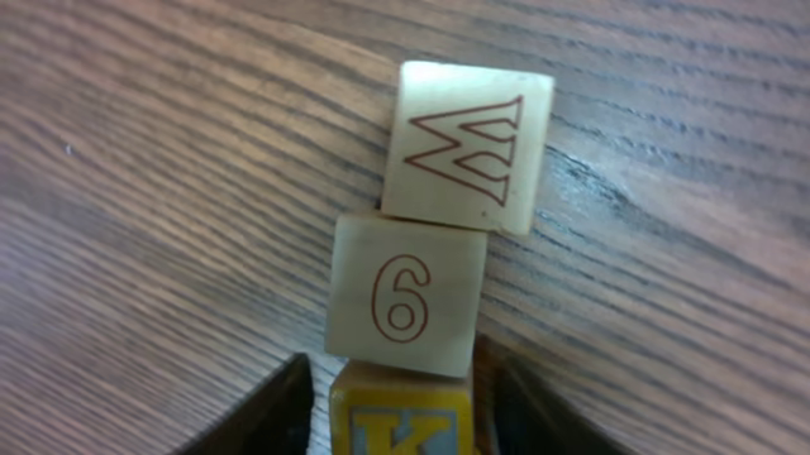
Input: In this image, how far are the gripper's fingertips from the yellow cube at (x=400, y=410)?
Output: 15 mm
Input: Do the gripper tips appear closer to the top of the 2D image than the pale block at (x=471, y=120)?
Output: no
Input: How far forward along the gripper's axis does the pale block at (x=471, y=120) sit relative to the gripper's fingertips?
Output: 7 mm
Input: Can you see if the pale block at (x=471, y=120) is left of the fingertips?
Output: no
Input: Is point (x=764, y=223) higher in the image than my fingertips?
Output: yes
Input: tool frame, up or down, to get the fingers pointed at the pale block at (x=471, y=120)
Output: up
